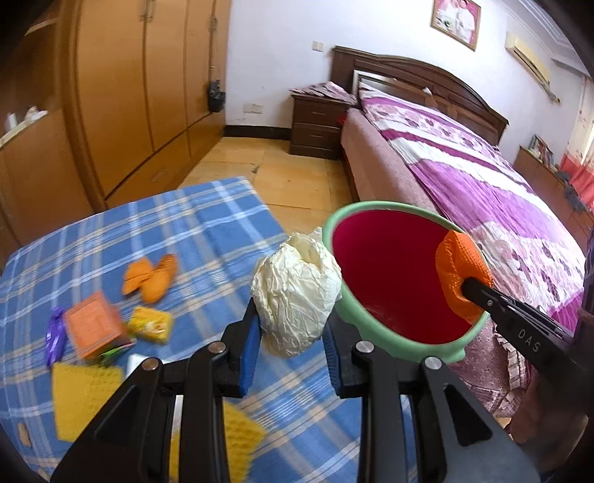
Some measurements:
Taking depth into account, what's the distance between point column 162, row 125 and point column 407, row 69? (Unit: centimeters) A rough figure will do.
Somewhere around 196 cm.
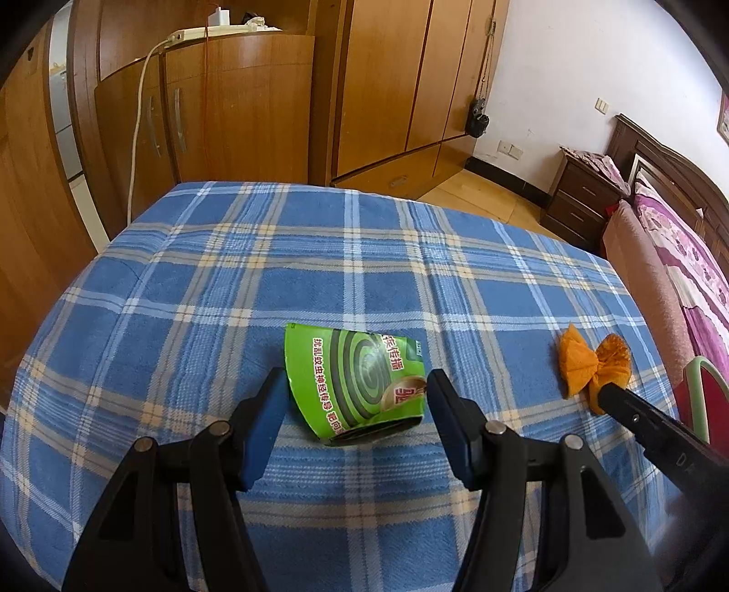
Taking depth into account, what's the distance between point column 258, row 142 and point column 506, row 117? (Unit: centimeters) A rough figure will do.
Somewhere around 180 cm.
